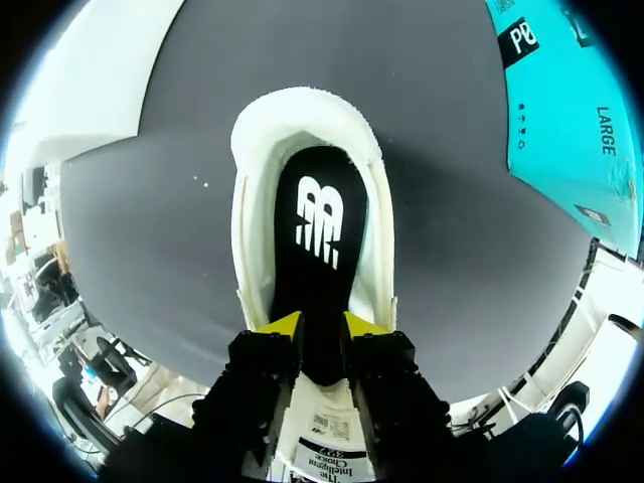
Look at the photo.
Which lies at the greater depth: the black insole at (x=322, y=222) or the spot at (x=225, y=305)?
The spot at (x=225, y=305).
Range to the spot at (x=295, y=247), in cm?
~13.7 centimetres.
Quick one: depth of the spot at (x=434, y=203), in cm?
~16.8 centimetres.
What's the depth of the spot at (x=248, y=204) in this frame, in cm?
~9.7 centimetres.
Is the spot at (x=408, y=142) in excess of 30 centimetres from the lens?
No.
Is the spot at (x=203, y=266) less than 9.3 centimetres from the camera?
No.
